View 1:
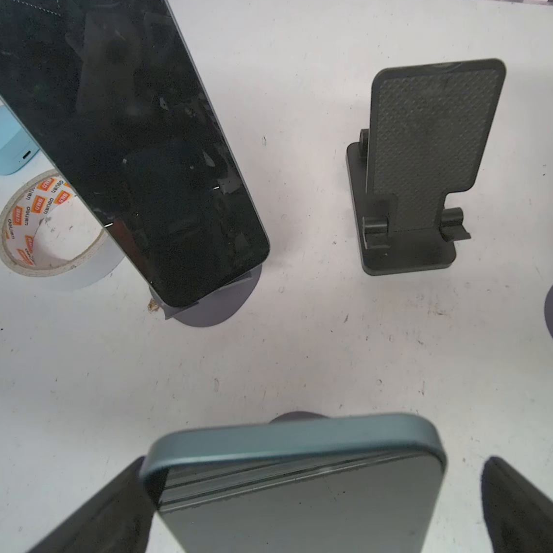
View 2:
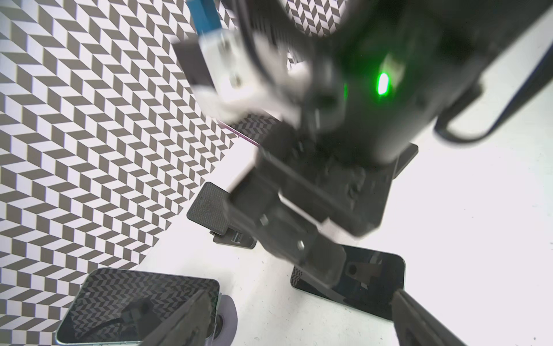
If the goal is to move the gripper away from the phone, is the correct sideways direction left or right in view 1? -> right
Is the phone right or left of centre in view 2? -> right
